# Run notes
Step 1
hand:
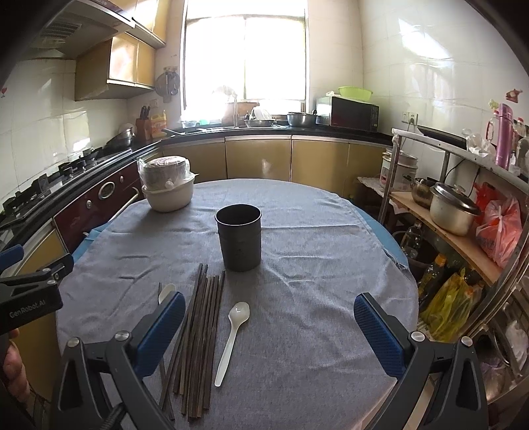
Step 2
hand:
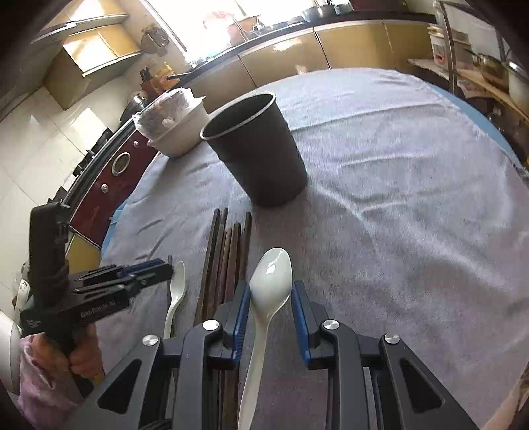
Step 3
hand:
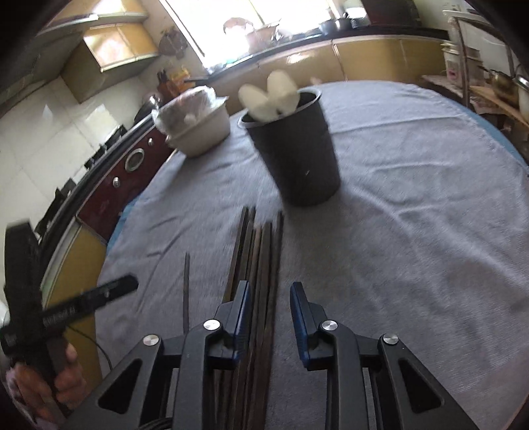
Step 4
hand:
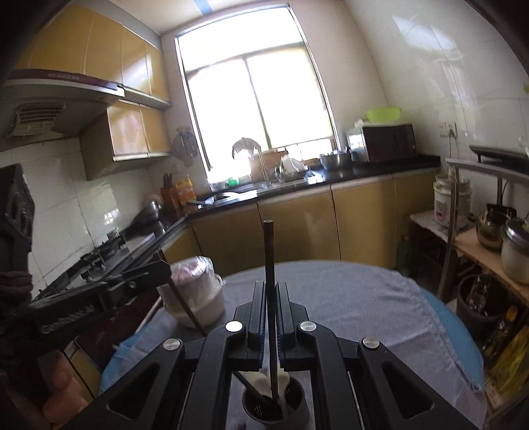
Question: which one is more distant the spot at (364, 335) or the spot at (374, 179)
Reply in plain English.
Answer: The spot at (374, 179), I'd say.

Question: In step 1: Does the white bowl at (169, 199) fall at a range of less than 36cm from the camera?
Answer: No.

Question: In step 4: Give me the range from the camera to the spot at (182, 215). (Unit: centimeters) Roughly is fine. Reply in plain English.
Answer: Its depth is about 119cm.

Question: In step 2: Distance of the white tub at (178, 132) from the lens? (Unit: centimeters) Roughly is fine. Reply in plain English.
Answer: The white tub at (178, 132) sits about 40cm away.

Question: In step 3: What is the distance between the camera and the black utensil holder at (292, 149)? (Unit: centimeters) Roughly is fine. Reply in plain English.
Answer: The black utensil holder at (292, 149) sits about 16cm away.

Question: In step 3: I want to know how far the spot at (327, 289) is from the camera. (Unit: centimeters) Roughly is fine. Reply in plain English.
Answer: I'd say 15cm.

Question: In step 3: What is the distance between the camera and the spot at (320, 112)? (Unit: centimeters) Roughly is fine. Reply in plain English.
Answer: The spot at (320, 112) sits about 15cm away.

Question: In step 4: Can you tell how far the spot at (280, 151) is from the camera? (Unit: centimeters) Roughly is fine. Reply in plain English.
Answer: Around 159cm.

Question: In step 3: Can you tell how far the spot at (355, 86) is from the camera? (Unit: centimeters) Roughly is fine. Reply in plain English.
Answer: Roughly 40cm.

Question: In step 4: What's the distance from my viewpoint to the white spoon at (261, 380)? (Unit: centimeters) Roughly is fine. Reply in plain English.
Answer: Maybe 22cm.

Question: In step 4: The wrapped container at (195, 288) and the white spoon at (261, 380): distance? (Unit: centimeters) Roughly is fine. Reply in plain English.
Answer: Looks like 30cm.

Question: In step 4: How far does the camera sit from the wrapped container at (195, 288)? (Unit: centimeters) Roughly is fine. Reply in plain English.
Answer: I'd say 46cm.

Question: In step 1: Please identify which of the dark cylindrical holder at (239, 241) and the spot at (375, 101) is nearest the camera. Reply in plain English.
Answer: The dark cylindrical holder at (239, 241) is nearer.

